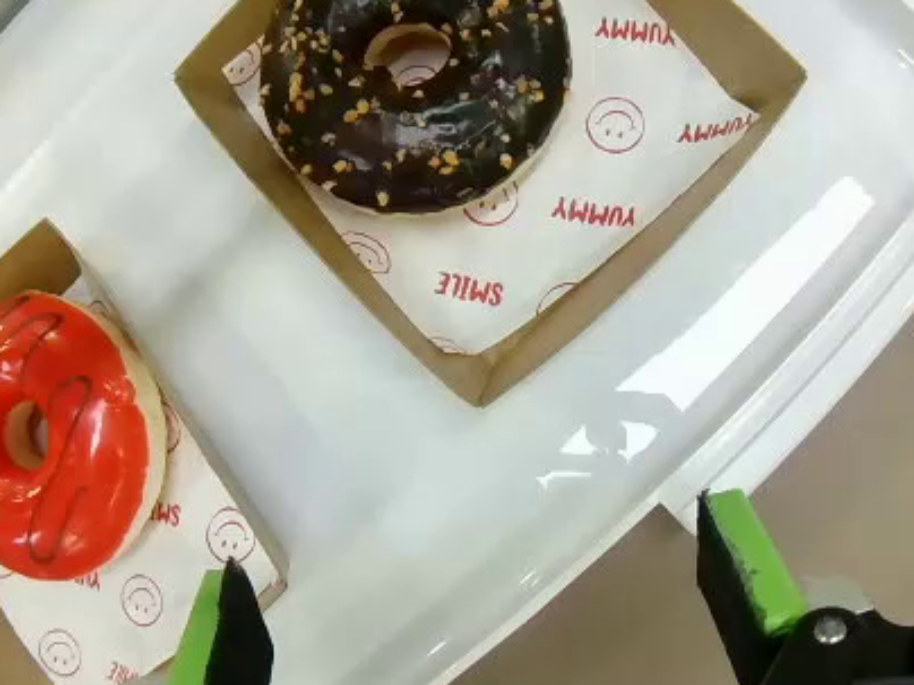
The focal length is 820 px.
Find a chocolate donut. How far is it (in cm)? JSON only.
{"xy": [424, 148], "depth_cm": 22.1}
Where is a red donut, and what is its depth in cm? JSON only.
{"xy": [37, 362], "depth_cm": 24.3}
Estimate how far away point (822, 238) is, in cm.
22.1
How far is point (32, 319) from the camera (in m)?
0.246
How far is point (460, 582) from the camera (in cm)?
23.2
